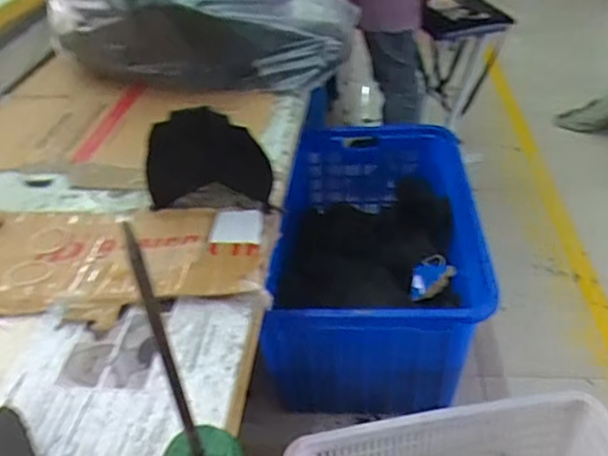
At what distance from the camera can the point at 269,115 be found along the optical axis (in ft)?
3.069

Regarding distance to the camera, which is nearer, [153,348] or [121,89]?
[153,348]

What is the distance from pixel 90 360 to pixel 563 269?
148.1 centimetres

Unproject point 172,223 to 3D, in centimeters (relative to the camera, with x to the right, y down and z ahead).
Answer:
(-15.8, -0.6, 70.0)

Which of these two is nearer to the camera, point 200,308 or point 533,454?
point 200,308

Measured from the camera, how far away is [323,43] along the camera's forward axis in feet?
3.411

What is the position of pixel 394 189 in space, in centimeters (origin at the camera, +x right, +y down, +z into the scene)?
(28.3, -12.1, 180.4)

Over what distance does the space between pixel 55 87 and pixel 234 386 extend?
0.805m

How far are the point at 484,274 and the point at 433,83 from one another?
1238 millimetres

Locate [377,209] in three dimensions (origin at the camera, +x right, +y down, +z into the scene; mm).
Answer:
(228, -59, 1806)

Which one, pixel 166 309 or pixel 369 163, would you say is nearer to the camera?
pixel 166 309

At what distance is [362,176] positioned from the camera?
176.1 cm

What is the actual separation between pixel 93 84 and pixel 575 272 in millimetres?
1371

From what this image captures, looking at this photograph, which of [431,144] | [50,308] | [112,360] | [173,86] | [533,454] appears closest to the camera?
[112,360]

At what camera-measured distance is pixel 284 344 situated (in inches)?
46.55

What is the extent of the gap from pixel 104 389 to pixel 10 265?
0.755 ft

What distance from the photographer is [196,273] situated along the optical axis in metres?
0.620

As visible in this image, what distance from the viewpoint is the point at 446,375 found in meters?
1.212

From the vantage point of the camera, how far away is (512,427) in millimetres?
1105

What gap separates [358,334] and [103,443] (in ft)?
2.278

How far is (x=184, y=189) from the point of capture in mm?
740

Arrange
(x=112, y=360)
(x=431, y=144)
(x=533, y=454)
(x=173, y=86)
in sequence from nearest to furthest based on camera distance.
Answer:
(x=112, y=360), (x=173, y=86), (x=533, y=454), (x=431, y=144)

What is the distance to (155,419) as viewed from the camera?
0.492 m
